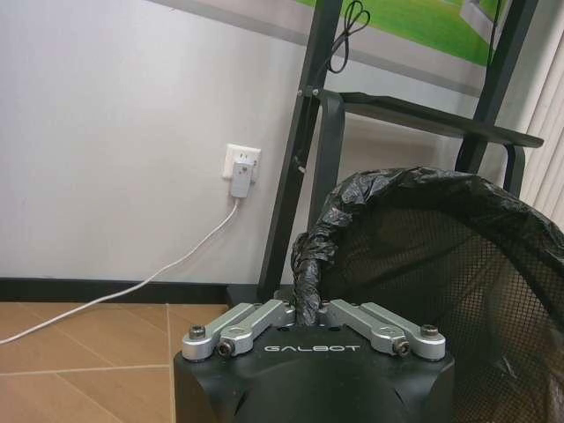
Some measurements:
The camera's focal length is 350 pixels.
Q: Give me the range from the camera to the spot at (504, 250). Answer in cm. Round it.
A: 26 centimeters
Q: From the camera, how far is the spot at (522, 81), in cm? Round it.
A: 94 centimeters
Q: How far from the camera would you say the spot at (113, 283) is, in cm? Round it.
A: 85 centimeters
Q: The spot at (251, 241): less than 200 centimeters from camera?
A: Yes
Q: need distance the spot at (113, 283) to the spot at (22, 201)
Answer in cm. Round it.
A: 27 centimeters
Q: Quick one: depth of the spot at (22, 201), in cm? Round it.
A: 74 centimeters
